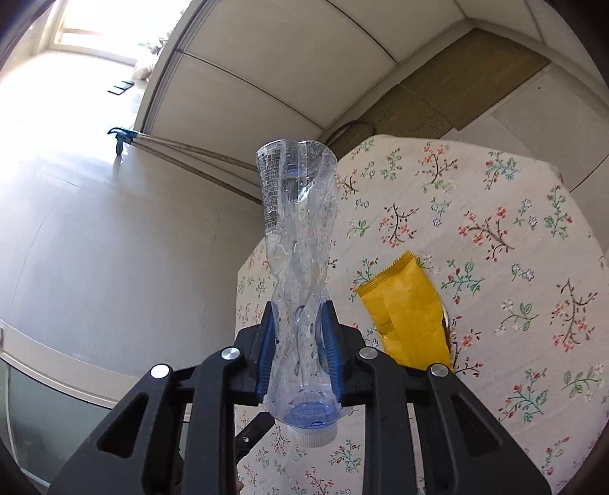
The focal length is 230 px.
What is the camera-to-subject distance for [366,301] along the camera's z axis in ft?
0.79

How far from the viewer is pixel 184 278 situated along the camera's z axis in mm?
636

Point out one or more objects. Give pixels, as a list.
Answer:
- white cap [313,436]

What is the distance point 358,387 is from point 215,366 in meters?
0.05

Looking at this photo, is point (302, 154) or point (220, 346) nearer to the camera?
point (302, 154)

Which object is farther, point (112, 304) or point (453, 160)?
point (112, 304)

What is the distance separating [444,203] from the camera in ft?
0.68

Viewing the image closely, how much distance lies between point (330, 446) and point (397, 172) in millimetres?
354

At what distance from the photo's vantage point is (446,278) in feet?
0.61

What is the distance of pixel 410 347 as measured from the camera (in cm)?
18.2

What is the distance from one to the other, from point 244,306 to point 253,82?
2.333 ft

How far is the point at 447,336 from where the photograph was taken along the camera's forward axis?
0.550 feet

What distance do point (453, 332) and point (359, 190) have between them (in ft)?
0.72

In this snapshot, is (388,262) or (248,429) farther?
(388,262)

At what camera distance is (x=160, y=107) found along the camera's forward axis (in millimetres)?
643

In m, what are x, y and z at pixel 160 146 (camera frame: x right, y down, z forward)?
(-0.529, -0.399, 0.707)

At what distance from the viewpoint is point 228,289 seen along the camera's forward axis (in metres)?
0.71

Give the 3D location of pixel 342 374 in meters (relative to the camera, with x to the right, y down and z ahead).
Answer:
(0.014, 0.041, 0.070)
